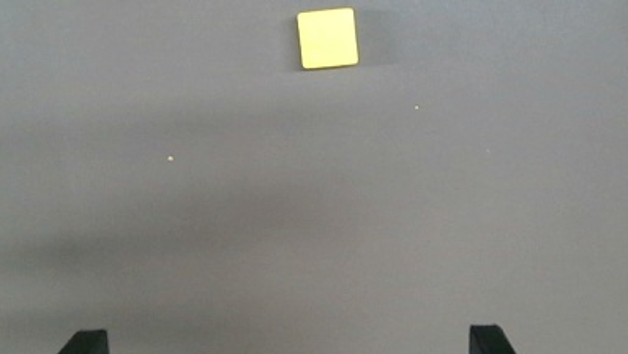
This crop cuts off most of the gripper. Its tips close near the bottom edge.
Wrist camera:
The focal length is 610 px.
distance gripper fingertips→the block?
Around 39.6 cm to the block.
